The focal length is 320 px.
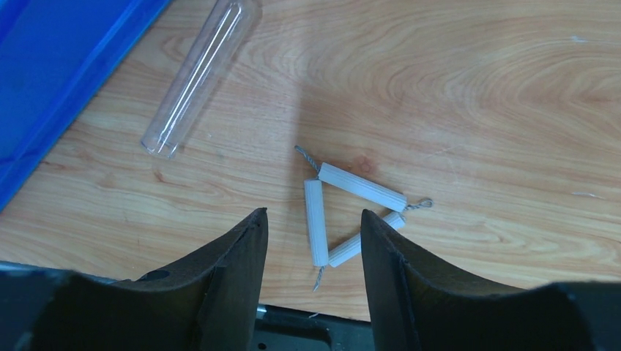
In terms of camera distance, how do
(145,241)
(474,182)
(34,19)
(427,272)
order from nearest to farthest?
(427,272), (34,19), (474,182), (145,241)

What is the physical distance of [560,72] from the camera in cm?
16.5

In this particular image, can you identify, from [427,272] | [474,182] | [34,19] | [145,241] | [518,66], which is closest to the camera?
[427,272]

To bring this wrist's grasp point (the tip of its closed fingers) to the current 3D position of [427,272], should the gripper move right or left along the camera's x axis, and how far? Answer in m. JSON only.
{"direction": "right", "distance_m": 0.029}

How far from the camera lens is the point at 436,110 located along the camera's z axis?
0.177 m

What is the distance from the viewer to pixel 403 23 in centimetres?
16.4

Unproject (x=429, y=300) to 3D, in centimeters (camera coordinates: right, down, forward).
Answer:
(2.2, 2.4, 6.1)

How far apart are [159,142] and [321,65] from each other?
10.9cm

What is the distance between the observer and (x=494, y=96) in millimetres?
172

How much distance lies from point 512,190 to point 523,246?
40mm

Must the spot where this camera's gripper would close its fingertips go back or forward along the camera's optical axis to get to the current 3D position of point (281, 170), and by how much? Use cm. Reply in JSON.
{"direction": "forward", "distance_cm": 4.7}

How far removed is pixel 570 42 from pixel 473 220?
10.8 cm

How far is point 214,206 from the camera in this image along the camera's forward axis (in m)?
0.208

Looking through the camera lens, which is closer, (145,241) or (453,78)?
(453,78)

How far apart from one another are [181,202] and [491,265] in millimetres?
207

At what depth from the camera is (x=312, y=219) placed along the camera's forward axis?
192 mm

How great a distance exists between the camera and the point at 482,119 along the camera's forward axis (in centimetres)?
17.6

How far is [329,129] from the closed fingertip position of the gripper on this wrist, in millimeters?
59

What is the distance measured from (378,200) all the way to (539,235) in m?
0.105

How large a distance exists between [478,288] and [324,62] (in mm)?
142

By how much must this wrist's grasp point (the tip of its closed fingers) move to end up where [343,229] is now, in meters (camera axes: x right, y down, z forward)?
(0.019, 0.015, 0.056)

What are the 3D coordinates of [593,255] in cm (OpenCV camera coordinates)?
(17.5, 4.9, 19.7)

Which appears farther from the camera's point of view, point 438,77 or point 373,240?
point 438,77

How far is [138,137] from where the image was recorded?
0.197 meters

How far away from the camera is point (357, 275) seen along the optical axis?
21.6 cm

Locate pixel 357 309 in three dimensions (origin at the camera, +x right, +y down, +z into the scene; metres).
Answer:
(0.029, 0.094, 0.225)
